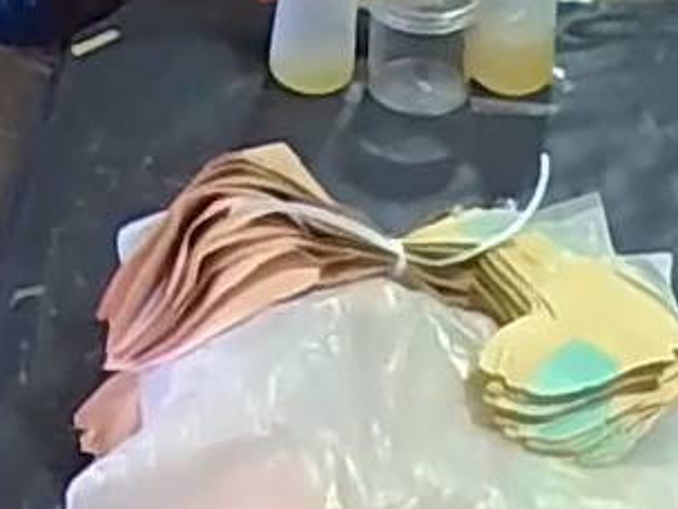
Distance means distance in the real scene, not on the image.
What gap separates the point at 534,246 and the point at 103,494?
11.20 inches

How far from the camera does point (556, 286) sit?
2.124ft

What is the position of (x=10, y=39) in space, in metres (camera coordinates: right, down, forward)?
(-0.661, -0.436, 2.529)

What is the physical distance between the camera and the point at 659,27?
3.295 ft

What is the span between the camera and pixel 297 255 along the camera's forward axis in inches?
24.28

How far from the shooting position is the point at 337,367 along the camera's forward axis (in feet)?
1.858

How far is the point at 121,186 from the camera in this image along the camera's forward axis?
0.855m

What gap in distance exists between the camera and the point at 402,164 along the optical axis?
886mm

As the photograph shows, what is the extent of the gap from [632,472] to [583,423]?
32mm

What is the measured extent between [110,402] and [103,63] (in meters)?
0.390

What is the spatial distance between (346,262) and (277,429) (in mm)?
130

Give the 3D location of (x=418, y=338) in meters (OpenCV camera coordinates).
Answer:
(0.039, 0.041, 0.612)

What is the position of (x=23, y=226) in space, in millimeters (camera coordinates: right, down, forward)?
(-203, -19, 818)

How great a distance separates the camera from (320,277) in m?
0.621

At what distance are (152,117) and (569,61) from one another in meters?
0.342

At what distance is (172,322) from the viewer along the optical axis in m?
0.623

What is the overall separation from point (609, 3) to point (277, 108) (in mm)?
327

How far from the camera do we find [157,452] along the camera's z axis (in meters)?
0.513
